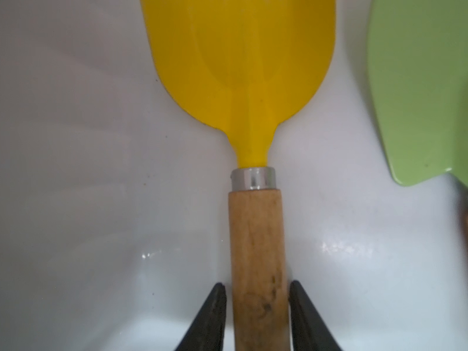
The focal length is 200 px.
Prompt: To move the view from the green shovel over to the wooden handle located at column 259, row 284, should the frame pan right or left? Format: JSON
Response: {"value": "left"}

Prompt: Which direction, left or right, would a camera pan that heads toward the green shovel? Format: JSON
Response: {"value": "right"}

